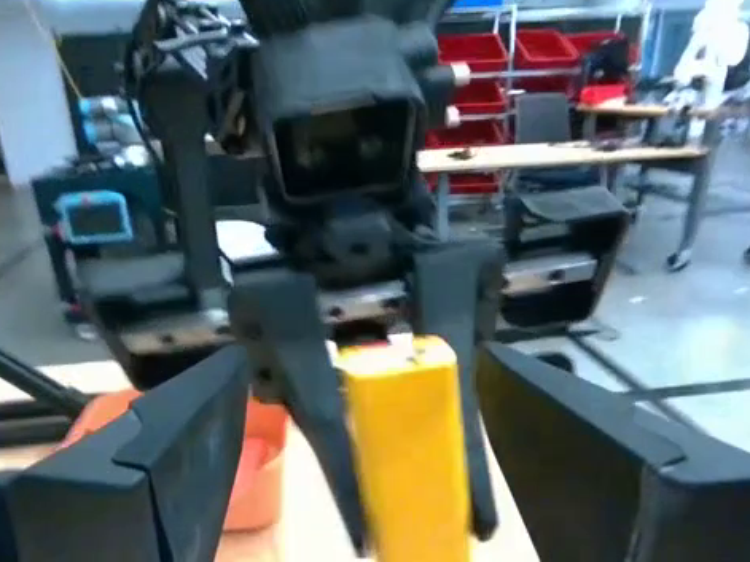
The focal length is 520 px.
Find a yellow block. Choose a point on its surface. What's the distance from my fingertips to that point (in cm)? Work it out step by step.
Where the fingertips would meet: pixel (363, 366), depth ≈ 10.9 cm
Yellow block: pixel (400, 376), depth ≈ 11.2 cm
Forward = object depth - fingertip depth = 11.2 - 10.9 = 0.3 cm
Right of the fingertips ≈ 0.8 cm
Down from the fingertips ≈ 0.3 cm
Total distance = √(forward² + right² + down²) = √(0.3² + 0.8² + 0.3²) = 0.9 cm
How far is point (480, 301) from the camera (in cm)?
17.2
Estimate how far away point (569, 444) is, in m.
0.07
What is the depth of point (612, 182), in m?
3.59
